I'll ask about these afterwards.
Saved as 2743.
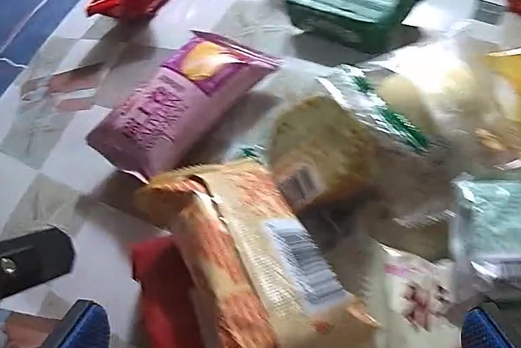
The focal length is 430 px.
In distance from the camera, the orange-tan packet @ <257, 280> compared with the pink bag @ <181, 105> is closer.
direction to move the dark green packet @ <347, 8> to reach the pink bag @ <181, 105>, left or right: left
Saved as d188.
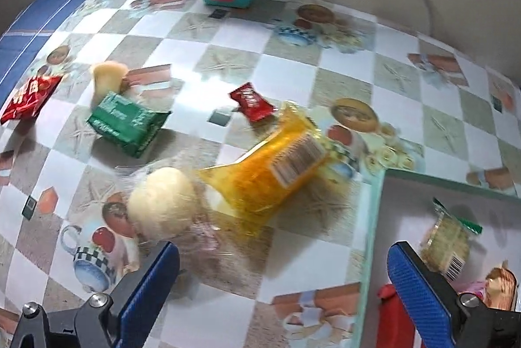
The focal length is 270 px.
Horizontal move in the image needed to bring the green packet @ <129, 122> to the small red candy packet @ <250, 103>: right.
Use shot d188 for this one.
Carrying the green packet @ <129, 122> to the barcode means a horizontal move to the right in the frame.
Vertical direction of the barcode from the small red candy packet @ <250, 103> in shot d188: down
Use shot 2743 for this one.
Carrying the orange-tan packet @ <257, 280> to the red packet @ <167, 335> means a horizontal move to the left in the frame.
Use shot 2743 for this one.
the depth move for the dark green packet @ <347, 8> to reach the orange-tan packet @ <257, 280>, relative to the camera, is closer
